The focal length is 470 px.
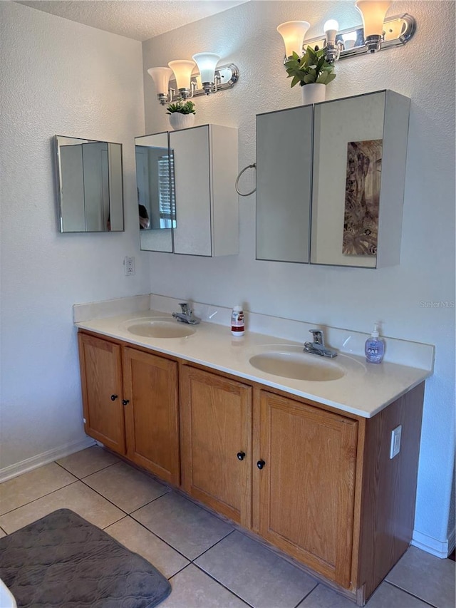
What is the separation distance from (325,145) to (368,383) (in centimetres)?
95

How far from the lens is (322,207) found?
6.31ft

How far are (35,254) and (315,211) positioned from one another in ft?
4.91

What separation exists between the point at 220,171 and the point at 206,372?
1.01m

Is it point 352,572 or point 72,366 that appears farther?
point 72,366

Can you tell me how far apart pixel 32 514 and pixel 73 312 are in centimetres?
106

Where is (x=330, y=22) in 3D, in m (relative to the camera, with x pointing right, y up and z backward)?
(0.41, 1.14, -1.88)

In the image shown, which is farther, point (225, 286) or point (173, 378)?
point (225, 286)

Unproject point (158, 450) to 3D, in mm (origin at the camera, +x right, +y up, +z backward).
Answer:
(-346, -731, -2320)

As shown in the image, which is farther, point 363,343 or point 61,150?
point 61,150

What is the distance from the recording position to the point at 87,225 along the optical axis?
265cm

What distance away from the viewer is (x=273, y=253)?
2.14 metres

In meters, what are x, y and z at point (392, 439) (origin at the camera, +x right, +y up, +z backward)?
(0.59, -0.49, -1.68)

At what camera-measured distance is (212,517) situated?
220cm

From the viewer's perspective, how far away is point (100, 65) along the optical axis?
2.62 metres

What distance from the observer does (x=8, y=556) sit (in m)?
1.94

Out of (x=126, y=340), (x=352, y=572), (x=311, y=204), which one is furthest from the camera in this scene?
(x=126, y=340)

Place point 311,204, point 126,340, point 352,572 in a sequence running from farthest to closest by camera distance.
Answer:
point 126,340 > point 311,204 > point 352,572

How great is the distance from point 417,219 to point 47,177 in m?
1.86

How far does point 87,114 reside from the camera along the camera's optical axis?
2594mm

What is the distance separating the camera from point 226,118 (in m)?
2.42

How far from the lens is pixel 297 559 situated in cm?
177

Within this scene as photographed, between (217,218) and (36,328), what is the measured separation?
1.16 m
